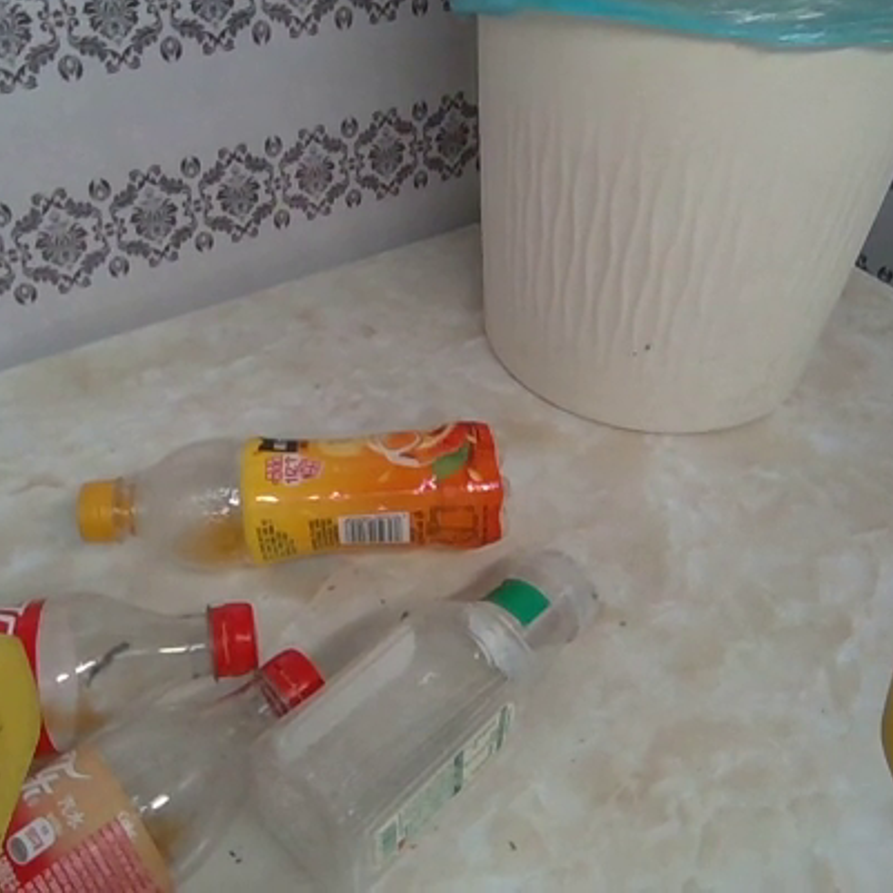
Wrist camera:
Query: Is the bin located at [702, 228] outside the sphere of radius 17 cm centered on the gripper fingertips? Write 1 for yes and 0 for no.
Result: 1
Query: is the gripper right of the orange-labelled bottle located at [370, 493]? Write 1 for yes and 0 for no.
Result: 1
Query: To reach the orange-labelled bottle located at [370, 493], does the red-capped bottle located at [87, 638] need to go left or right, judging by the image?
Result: right
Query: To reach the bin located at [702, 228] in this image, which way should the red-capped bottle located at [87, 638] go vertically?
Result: up
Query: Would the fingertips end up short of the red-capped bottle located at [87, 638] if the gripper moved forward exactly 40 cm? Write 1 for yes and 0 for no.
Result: 0
